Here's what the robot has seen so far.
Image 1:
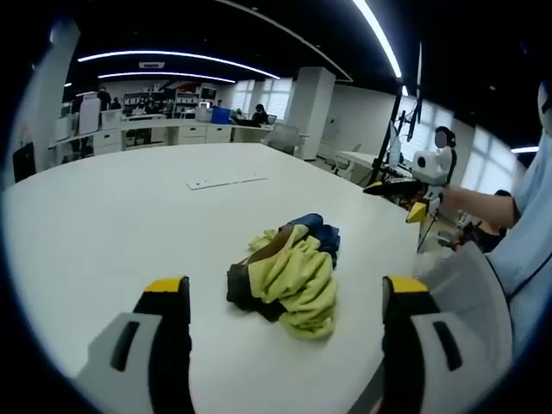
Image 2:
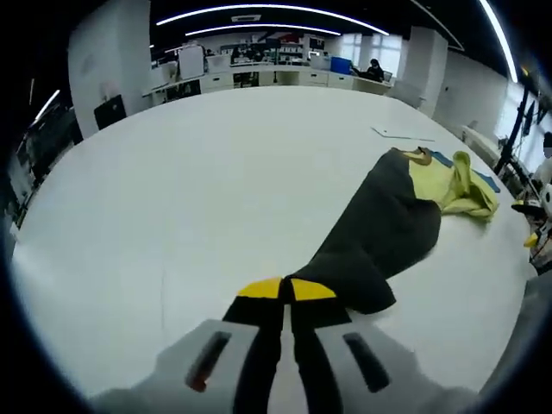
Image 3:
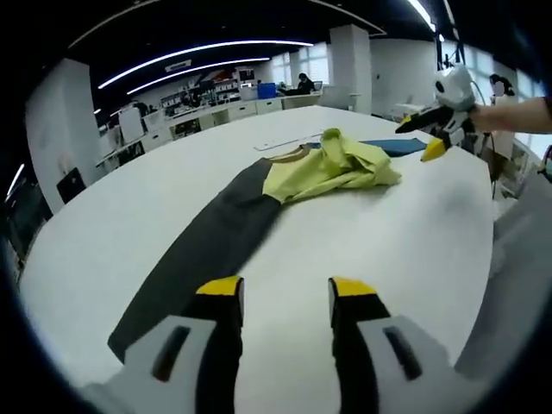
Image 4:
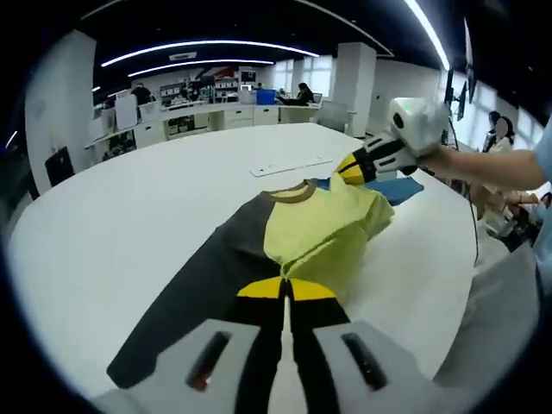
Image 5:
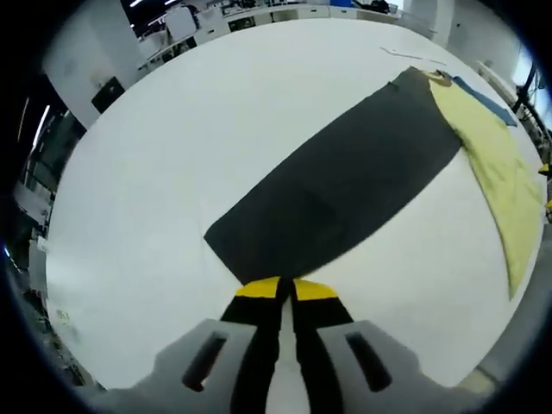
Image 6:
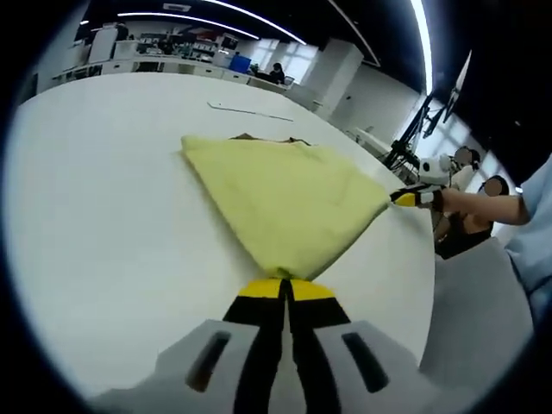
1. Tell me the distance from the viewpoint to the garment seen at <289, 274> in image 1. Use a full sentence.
The camera sees the garment seen at <289, 274> in image 1 at a depth of 21 centimeters.
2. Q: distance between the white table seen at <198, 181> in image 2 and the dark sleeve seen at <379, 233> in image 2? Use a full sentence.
In the real scene, the white table seen at <198, 181> in image 2 and the dark sleeve seen at <379, 233> in image 2 are separated by 27 centimeters, point to point.
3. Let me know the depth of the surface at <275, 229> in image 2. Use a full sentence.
The z-distance from the camera to the surface at <275, 229> in image 2 is 22 centimeters.
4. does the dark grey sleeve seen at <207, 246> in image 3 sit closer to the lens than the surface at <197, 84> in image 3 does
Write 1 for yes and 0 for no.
1
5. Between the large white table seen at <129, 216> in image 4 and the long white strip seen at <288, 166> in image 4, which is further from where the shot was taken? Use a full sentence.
Ranking the long white strip seen at <288, 166> in image 4 and the large white table seen at <129, 216> in image 4 by depth, the farther comes out as the long white strip.
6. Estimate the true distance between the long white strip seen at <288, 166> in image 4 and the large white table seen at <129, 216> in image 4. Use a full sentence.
The distance separating the long white strip seen at <288, 166> in image 4 and the large white table seen at <129, 216> in image 4 is roughly 45 centimeters.
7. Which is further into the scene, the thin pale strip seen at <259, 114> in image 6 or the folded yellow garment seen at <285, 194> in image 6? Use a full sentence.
In terms of distance to the camera, between the thin pale strip seen at <259, 114> in image 6 and the folded yellow garment seen at <285, 194> in image 6 the larger belongs to the thin pale strip.
